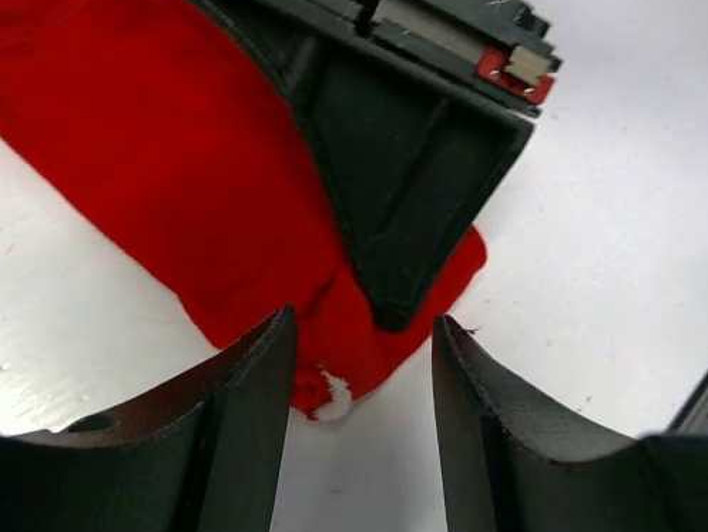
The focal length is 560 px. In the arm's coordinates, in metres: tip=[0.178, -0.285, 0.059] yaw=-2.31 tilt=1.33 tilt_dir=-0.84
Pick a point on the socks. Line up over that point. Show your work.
Socks: at (118, 157)
Spot straight below the gripper: (328, 354)
Error right in the image: about -0.074 m
Error up in the image: about 0.061 m
Image right, in the arm's axes = (cos(yaw), sin(yaw)) = (cos(-2.31), sin(-2.31)) = (-0.674, -0.739)
Image up, in the arm's axes = (-sin(yaw), cos(yaw)) = (0.739, -0.674)
Move = error right * image right + error up * image up = -0.074 * (-0.674, -0.739) + 0.061 * (0.739, -0.674) = (0.095, 0.014) m
Goal = tip + move = (0.178, -0.285) + (0.095, 0.014) = (0.273, -0.271) m
Distance to move = sqrt(0.095^2 + 0.014^2) = 0.096 m
Lined up before moving (within 0.02 m)? 0.096 >= 0.02, so no
